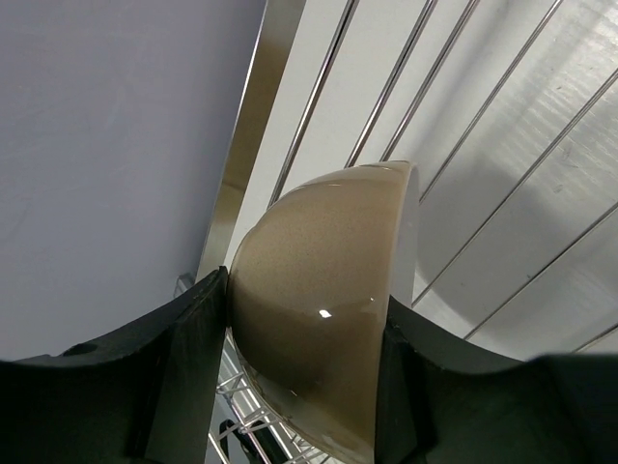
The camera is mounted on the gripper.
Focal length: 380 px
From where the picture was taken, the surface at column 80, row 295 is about 0.393 meters away.
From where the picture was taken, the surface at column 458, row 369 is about 0.060 meters away.
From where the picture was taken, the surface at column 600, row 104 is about 0.148 meters away.
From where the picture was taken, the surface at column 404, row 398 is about 0.077 meters away.
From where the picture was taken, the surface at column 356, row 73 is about 0.224 meters away.
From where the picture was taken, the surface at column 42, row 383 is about 0.046 meters away.
